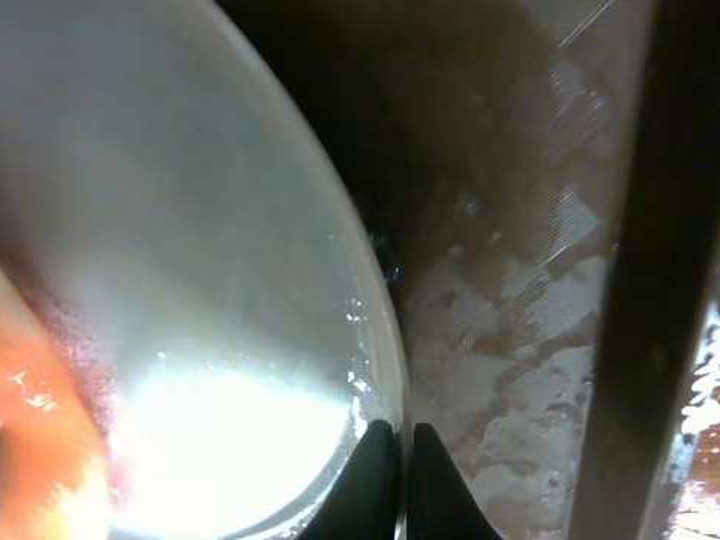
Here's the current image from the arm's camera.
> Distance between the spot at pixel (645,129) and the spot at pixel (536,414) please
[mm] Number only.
60
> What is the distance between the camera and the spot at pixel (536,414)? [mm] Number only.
100
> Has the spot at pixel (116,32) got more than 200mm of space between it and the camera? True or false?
False.
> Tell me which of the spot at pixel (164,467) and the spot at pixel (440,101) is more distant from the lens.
spot at pixel (164,467)
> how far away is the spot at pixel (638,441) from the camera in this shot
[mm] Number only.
98
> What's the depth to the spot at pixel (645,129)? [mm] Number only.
74
